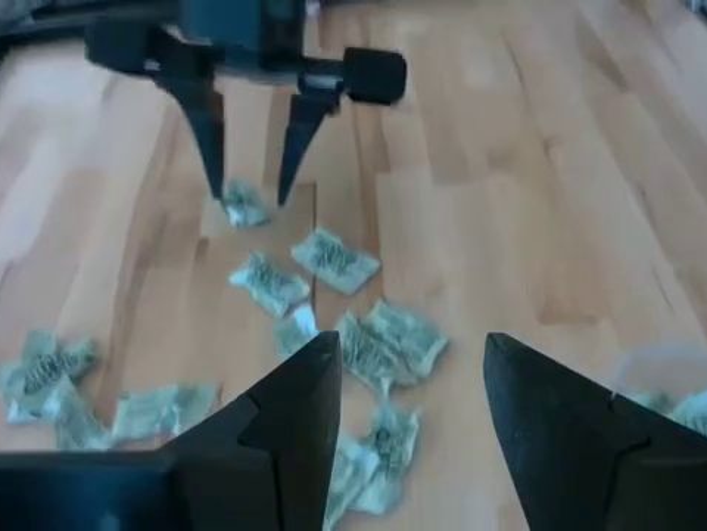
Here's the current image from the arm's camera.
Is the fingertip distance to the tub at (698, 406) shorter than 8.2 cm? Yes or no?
No
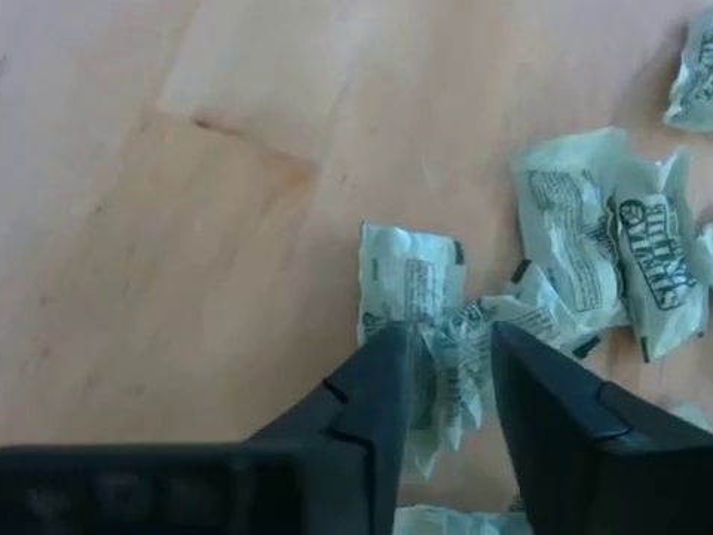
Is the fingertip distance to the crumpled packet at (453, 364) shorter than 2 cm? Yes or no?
Yes
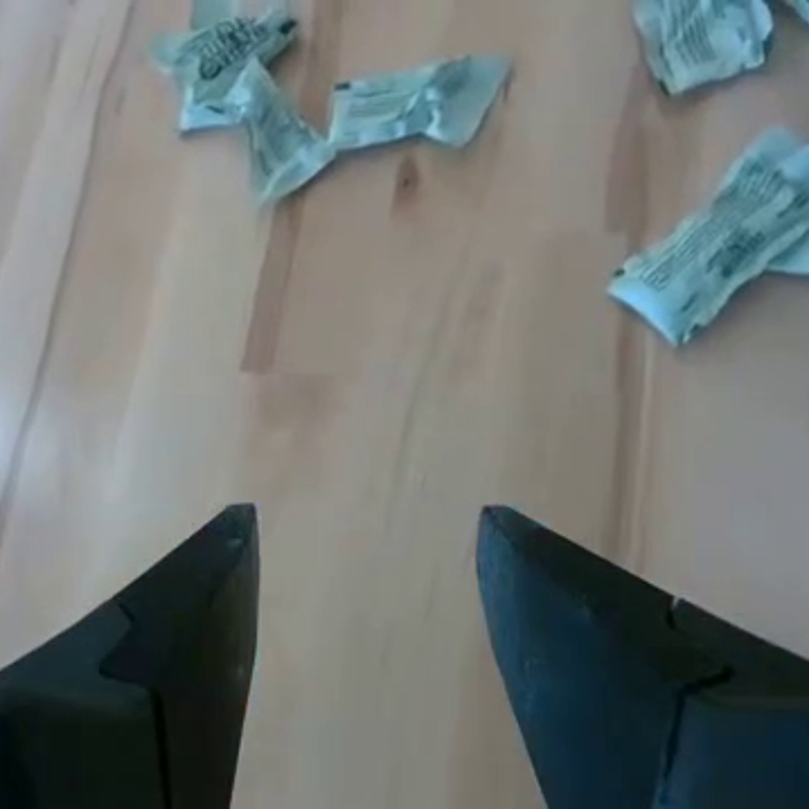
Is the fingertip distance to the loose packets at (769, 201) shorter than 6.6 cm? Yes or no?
No
